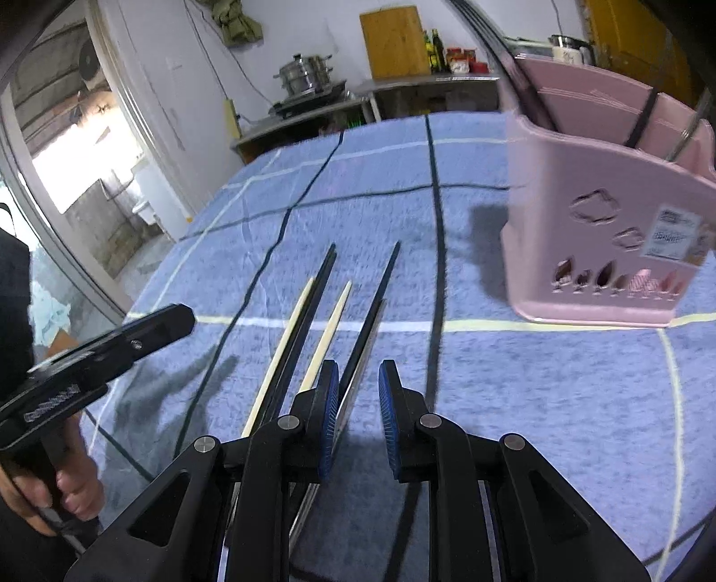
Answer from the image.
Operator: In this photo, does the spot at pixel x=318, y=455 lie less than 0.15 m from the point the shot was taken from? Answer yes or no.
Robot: yes
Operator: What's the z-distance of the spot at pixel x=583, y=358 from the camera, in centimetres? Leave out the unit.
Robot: 11.3
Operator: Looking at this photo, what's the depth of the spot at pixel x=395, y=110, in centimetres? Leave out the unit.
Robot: 116.0
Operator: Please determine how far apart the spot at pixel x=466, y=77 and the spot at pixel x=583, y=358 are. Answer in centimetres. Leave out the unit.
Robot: 121.8
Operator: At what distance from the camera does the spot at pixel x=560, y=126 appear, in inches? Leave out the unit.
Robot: 3.4
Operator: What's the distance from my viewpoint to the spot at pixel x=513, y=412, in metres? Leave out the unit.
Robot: 0.112
